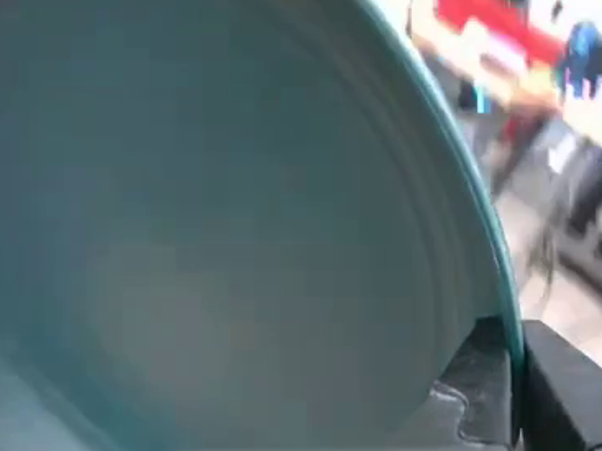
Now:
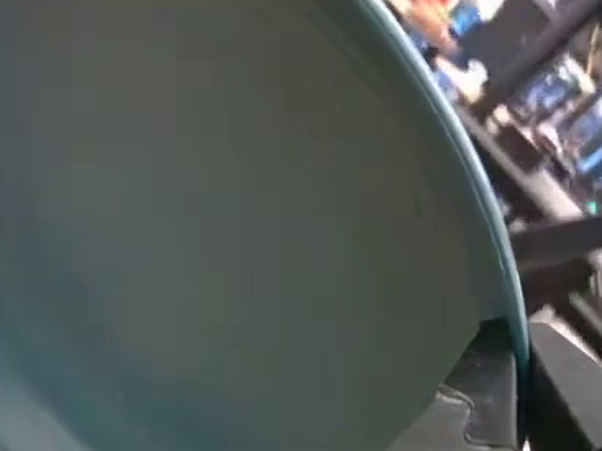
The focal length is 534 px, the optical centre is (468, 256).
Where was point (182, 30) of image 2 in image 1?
out of view
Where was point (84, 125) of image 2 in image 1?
out of view
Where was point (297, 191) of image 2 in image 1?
out of view
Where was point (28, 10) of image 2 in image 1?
out of view
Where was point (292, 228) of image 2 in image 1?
out of view
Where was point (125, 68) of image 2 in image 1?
out of view
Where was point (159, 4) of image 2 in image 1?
out of view
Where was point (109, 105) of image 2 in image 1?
out of view
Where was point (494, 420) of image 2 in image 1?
on the gripper
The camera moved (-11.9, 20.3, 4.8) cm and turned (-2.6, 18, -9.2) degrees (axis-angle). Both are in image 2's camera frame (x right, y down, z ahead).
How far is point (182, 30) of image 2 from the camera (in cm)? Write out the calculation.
Same point in image 1: out of view, so can't triangulate
Depth by eye: about 11.4 cm
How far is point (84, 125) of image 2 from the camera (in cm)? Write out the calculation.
Same point in image 1: out of view, so can't triangulate
Depth by eye: about 13.2 cm
